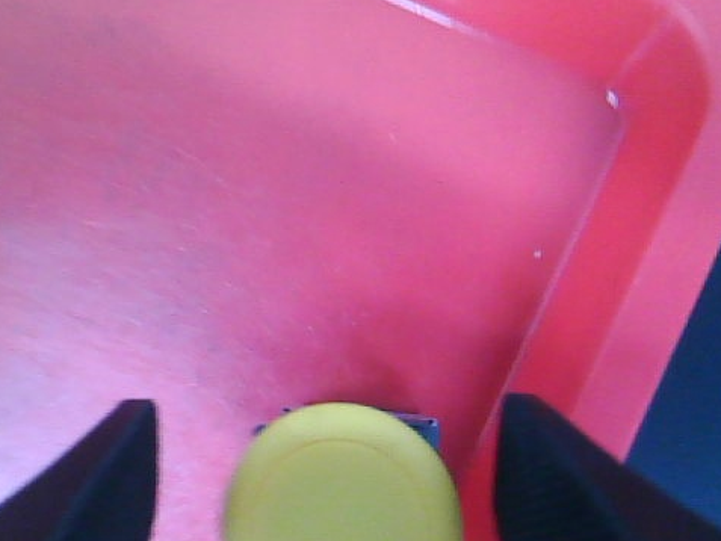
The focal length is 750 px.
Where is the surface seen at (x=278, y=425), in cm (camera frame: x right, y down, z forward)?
(-1.4, 2.7, 12.9)

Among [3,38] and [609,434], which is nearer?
[609,434]

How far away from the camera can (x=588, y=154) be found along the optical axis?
0.214 m

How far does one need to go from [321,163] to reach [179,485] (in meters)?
0.098

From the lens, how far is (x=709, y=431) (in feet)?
0.670

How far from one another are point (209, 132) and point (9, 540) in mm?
156

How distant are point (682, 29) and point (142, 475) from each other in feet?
0.528

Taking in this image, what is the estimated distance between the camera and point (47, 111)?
8.59 inches

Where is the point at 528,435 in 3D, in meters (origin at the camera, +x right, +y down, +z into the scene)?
(0.023, 0.023, 0.107)

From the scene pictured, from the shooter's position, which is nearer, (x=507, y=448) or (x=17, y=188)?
(x=507, y=448)

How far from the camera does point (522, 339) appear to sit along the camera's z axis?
207 mm

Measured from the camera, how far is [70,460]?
0.307 ft

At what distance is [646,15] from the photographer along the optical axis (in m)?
0.189

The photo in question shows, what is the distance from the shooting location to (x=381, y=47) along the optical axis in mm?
217

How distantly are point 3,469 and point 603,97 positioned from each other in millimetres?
196

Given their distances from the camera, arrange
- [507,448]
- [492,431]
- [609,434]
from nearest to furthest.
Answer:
[507,448] < [609,434] < [492,431]

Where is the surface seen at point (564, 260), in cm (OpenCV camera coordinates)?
(5.6, -0.3, 21.0)

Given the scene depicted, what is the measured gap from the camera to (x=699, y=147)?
0.183 meters

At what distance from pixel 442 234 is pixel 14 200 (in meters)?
0.124

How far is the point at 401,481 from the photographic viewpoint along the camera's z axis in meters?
0.123

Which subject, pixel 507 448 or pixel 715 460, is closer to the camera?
pixel 507 448

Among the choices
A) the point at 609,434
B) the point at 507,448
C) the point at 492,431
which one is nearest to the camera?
the point at 507,448
